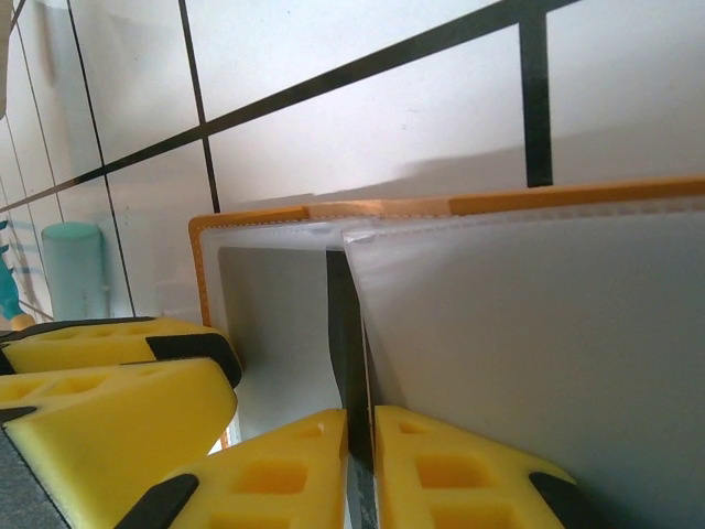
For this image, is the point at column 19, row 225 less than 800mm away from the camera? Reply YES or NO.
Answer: YES
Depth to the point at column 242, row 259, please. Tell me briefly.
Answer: 122mm or so.
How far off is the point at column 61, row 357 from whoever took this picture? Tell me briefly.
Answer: 118mm.
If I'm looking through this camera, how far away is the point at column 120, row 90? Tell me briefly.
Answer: Somewhere near 169mm.
